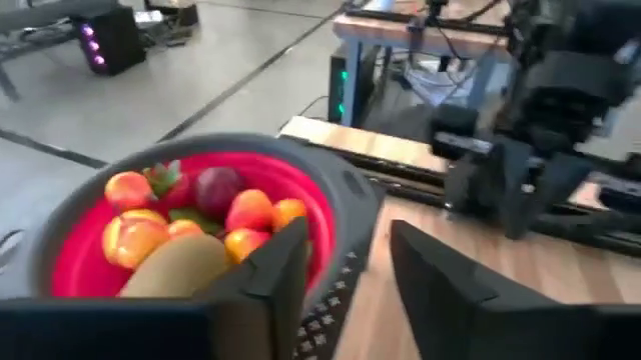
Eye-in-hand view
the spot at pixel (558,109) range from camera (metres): 0.26
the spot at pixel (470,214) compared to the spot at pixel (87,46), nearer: spot at pixel (470,214)
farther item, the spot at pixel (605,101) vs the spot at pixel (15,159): spot at pixel (15,159)
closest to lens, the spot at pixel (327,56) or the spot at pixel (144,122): spot at pixel (144,122)
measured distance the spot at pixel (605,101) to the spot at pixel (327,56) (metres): 3.29
